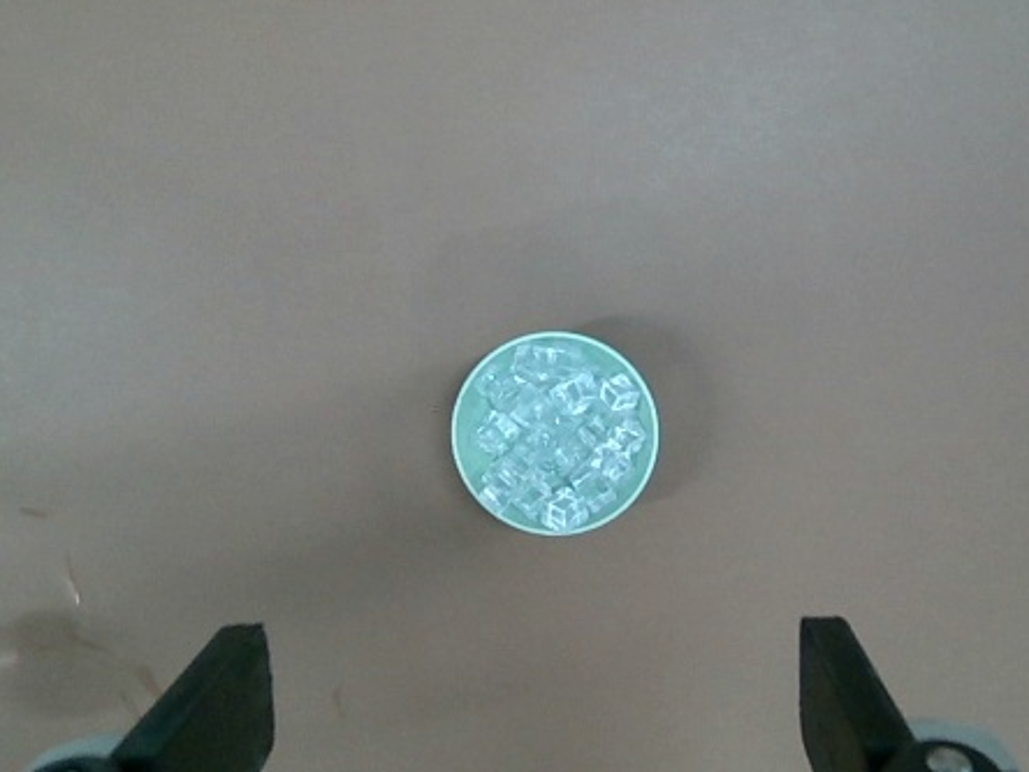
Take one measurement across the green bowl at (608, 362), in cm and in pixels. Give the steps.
True span ≈ 13.4 cm
Edge pixels: (453, 434), (657, 434)
Span in the image = 657 − 453 = 204 px
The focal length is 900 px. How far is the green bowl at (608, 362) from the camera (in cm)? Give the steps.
Depth = focal length × true span / span in the image = 900 × 13.4 / 204 = 59.1 cm
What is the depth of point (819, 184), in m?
0.611
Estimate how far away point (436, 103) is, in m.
0.612
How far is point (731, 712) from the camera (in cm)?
65.0
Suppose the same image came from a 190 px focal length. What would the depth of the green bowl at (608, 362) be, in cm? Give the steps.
Depth = focal length × true span / span in the image = 190 × 13.4 / 204 = 12.5 cm
